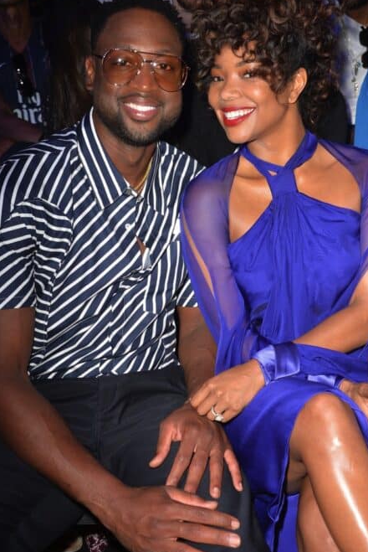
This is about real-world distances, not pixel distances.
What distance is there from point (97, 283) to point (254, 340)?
15.8 inches

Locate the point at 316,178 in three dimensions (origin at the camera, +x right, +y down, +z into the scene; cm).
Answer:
(34, -25, 212)

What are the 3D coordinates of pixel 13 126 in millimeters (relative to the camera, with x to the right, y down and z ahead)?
(-817, -714, 3974)

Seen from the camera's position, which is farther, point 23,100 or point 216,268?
point 23,100

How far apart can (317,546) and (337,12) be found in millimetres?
1362

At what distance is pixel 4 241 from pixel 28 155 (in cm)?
24

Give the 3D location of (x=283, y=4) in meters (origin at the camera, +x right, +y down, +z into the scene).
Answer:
(0.25, -0.69, 2.09)

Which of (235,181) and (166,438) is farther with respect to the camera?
(235,181)

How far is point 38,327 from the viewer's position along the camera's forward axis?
6.49 ft

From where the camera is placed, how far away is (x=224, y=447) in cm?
182

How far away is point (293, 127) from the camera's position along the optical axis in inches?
83.9

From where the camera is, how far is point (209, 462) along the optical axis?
69.8 inches

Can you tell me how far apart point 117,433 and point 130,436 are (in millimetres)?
42

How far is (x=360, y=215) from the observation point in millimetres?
2050

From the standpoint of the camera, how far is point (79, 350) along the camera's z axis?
2.04m

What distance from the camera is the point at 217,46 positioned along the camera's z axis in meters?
2.08

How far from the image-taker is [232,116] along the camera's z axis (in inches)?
81.0

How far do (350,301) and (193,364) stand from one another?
43cm

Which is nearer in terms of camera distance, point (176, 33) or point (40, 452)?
point (40, 452)

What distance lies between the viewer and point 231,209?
2.12 meters

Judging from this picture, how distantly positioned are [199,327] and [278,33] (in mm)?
781

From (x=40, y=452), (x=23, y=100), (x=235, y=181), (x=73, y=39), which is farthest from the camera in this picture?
(x=23, y=100)

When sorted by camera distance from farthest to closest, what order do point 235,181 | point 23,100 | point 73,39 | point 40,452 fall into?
point 23,100, point 73,39, point 235,181, point 40,452
